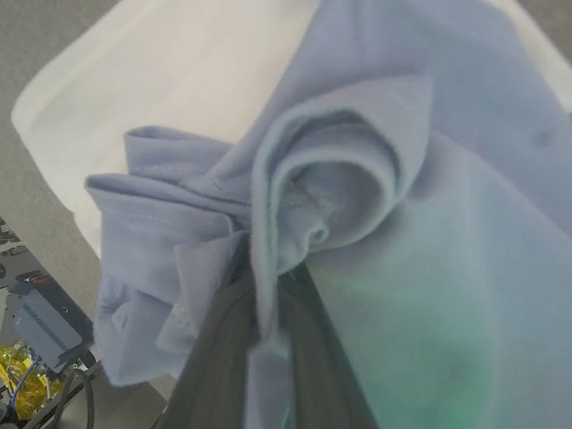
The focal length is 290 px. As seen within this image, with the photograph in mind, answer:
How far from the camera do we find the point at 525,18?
98 millimetres

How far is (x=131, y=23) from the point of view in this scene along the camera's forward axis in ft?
0.382

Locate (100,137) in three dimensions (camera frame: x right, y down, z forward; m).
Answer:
(-0.086, -0.036, 0.127)

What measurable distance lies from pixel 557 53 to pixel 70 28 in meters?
0.192

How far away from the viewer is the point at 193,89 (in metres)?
0.116

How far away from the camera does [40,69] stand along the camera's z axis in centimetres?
12.8

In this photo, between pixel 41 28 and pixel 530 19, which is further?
pixel 41 28

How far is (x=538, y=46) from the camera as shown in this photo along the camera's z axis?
0.323 feet

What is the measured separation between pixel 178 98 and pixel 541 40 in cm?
12.9

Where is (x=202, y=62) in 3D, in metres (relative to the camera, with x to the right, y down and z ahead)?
(-0.033, -0.061, 0.114)

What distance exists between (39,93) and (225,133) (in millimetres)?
100

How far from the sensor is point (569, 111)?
0.330ft

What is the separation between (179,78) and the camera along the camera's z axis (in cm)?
11.7

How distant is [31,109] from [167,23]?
8.4cm

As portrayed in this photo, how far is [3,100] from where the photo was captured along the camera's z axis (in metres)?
0.136

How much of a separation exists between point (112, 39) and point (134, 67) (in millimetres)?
17

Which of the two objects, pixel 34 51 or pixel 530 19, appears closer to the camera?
pixel 530 19

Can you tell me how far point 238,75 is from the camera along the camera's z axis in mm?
112

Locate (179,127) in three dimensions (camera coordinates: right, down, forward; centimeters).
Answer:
(-4.5, -3.7, 12.0)
